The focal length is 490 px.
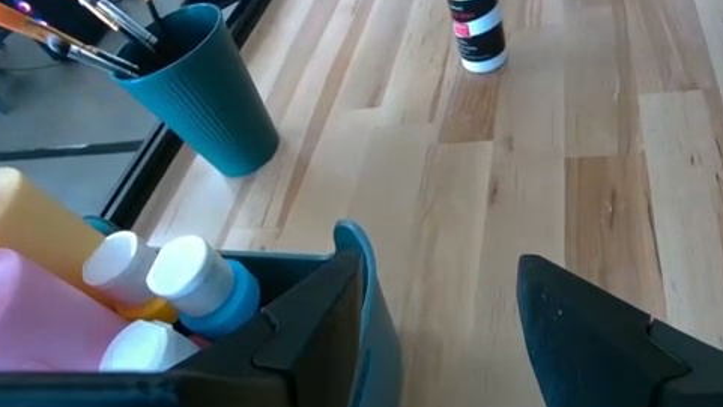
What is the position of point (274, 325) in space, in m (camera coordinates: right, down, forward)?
(-0.013, 0.018, 0.072)

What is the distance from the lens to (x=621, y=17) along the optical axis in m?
0.34

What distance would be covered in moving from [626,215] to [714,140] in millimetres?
69

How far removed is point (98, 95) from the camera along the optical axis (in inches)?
104.91

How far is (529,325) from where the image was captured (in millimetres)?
95

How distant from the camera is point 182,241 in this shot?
0.659 feet

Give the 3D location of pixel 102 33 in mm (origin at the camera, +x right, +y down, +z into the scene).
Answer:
(-1653, -1091, 3226)

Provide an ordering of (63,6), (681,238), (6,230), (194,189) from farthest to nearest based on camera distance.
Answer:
1. (63,6)
2. (194,189)
3. (681,238)
4. (6,230)

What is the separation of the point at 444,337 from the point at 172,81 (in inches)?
8.63

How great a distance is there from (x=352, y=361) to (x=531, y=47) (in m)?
0.33

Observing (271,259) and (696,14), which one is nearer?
(271,259)

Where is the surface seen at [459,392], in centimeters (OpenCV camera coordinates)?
(4.6, 8.8, 22.4)

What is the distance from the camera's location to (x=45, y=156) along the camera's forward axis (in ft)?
7.96

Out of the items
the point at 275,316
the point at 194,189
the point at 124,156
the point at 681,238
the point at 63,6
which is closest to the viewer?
the point at 275,316

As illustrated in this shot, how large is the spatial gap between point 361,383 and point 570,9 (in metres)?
0.33

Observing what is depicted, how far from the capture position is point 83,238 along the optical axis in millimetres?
226

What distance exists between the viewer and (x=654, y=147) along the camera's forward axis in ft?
0.86

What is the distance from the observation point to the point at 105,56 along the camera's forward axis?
1.032ft

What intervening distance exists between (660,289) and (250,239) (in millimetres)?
247

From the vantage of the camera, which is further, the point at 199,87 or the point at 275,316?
the point at 199,87

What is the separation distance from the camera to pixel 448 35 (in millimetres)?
402

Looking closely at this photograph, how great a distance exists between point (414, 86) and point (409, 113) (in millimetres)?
31

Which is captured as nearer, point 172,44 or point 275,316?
point 275,316
